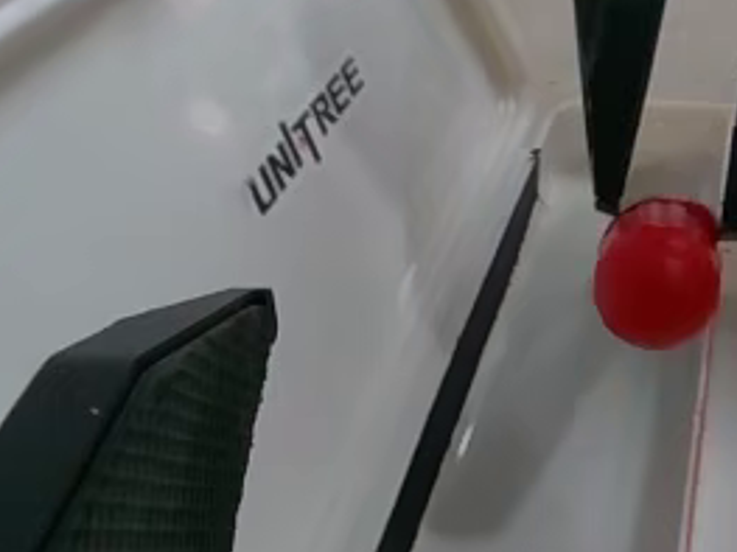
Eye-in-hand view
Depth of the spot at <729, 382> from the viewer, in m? 0.220 meters
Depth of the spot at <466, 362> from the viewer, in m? 0.232 meters
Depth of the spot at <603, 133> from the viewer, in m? 0.184 meters
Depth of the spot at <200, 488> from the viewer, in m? 0.087 meters
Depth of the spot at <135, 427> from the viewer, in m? 0.076 meters
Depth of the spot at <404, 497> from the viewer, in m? 0.206 meters
